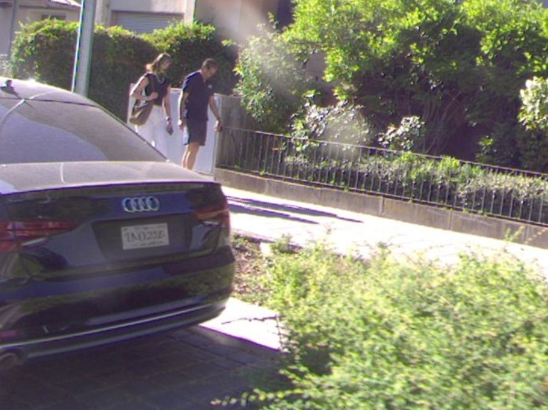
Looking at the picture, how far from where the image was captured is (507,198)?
30.3ft

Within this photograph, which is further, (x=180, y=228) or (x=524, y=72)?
(x=524, y=72)

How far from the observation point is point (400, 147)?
11.1 m

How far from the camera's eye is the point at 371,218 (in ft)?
33.9

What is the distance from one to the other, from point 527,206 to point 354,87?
495 cm

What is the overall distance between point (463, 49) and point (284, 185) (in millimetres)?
3355

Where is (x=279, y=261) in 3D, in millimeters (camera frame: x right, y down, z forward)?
(77, 471, 7268)

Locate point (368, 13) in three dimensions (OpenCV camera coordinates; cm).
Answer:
(150, -294, 1269)

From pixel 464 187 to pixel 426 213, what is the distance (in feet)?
1.85

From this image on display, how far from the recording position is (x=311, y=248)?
7.02 m

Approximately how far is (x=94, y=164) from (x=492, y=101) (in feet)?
27.1

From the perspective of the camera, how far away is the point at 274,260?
7278 millimetres

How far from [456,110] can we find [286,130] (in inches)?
105

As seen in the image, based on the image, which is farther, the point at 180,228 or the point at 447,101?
the point at 447,101

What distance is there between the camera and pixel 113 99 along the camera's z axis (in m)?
15.6

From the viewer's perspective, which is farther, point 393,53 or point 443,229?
point 393,53

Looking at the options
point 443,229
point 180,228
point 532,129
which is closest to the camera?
point 180,228

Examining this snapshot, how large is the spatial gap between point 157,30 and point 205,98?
8.27m

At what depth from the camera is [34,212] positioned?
3657 mm

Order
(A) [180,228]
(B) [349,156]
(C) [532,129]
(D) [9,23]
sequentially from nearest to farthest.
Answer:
(A) [180,228] < (C) [532,129] < (B) [349,156] < (D) [9,23]

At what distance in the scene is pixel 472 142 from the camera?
12.4m

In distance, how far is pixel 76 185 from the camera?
3894mm

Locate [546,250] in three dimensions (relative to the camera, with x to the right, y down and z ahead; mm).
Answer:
(3048, 517, 8733)
